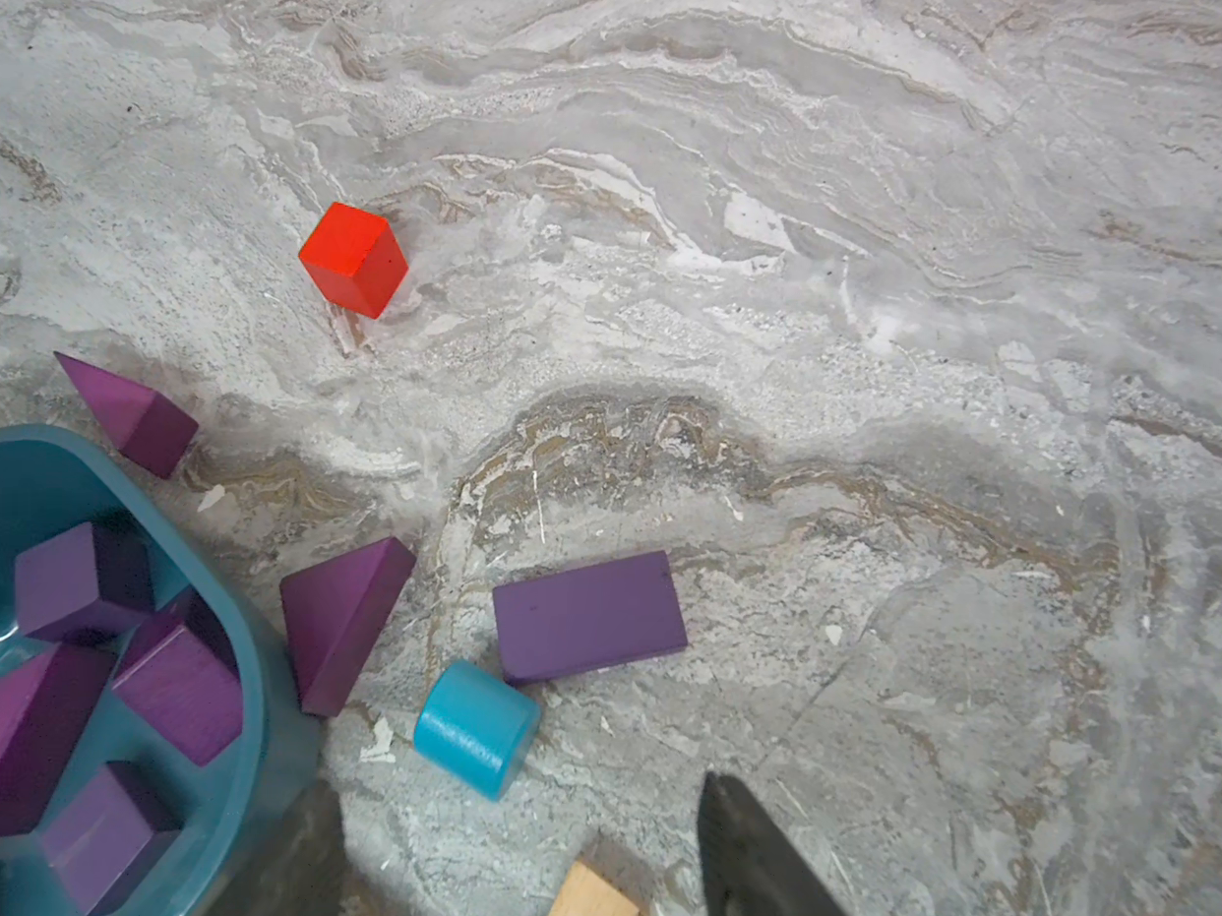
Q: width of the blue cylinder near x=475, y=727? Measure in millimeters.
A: 33 millimeters
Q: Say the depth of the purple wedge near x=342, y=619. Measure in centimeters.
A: 21.7 centimeters
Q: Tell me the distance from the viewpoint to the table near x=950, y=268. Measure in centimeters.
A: 26.2 centimeters
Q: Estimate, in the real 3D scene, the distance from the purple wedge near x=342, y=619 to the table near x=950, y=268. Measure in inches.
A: 10.3 inches
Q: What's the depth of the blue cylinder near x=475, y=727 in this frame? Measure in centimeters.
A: 19.6 centimeters
